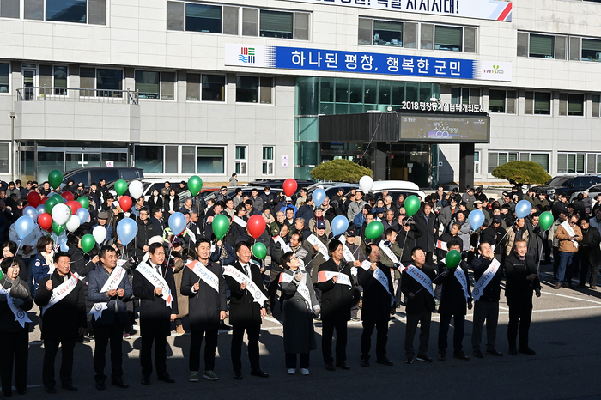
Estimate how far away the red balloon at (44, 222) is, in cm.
1335.9
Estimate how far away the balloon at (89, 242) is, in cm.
1153.9
